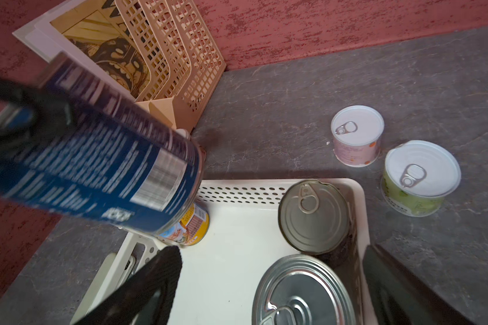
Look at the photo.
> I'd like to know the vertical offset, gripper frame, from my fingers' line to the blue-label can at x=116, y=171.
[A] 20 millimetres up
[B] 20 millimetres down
A
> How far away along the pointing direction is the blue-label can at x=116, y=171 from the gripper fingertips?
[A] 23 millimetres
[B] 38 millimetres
B
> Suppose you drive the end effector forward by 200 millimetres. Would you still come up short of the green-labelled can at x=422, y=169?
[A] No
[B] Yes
A
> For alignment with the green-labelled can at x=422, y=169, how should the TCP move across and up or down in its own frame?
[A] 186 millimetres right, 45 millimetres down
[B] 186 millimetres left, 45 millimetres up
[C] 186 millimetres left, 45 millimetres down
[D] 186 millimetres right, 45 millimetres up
A
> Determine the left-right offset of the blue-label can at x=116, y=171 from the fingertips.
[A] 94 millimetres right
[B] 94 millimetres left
B
